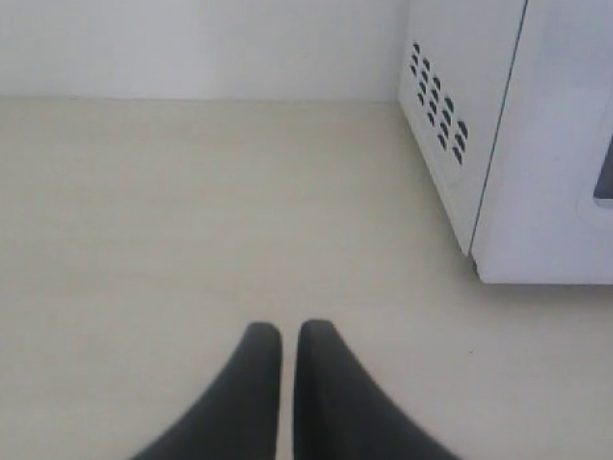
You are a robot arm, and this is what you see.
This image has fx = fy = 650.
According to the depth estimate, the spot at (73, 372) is 36.3cm from the camera.
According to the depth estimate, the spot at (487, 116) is 38.7cm from the camera.
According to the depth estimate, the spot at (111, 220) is 48.9cm from the camera.
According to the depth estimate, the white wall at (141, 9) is 58.5cm from the camera.
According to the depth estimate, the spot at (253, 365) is 9.8cm from the camera.
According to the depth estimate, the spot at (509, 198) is 36.1cm from the camera.
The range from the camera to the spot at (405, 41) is 61.4cm.
